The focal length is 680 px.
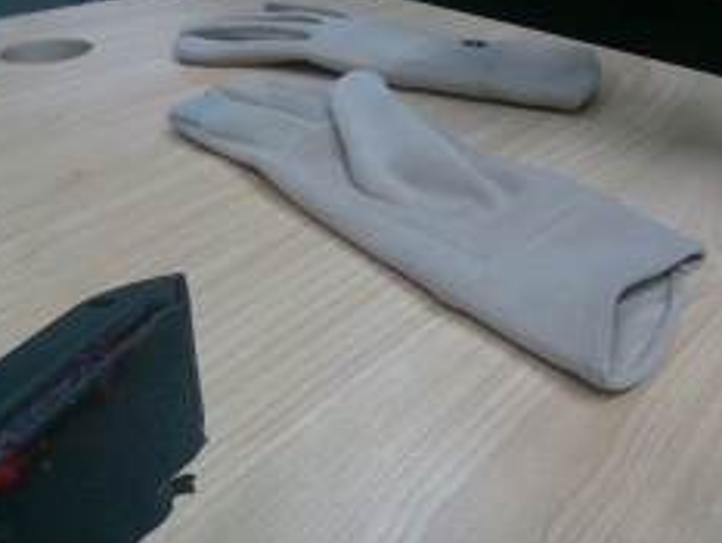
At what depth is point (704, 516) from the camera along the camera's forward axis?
5.63 inches

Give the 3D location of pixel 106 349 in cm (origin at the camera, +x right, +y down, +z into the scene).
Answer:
(-2.6, 0.8, 7.6)

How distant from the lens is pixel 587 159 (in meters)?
0.294

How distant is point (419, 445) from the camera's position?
0.547 ft

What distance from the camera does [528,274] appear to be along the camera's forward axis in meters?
0.225

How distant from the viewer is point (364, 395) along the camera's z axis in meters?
0.182

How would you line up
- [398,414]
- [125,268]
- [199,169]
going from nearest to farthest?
[398,414] → [125,268] → [199,169]

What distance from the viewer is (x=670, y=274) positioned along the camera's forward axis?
0.726 feet

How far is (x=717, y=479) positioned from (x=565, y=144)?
19.3 centimetres

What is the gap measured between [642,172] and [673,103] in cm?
9.1

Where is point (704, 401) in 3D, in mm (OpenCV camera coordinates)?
(94, 36, 172)

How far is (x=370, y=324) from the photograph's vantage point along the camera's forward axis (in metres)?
0.207

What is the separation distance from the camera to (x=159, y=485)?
0.084 m

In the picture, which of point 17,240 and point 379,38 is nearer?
point 17,240

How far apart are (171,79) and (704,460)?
33.5 centimetres

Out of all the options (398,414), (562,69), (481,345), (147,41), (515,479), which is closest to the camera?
(515,479)

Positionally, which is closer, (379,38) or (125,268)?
(125,268)

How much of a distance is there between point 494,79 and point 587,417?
0.749 feet

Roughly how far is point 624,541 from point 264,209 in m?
0.178

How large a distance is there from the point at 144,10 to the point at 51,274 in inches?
13.17

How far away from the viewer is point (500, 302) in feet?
0.696

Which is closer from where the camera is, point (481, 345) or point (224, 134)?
point (481, 345)

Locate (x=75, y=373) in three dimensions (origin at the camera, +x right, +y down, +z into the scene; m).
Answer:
(-0.028, 0.010, 0.071)
